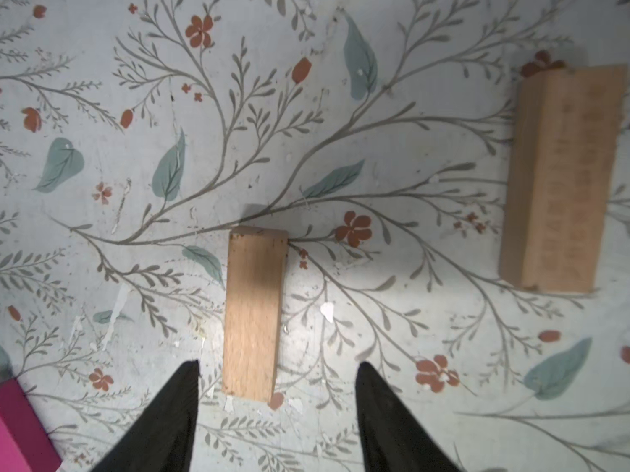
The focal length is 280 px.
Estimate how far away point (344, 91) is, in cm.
12.0
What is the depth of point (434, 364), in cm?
13.3
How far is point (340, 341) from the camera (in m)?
0.139
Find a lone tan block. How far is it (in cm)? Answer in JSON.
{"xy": [254, 311], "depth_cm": 12.7}
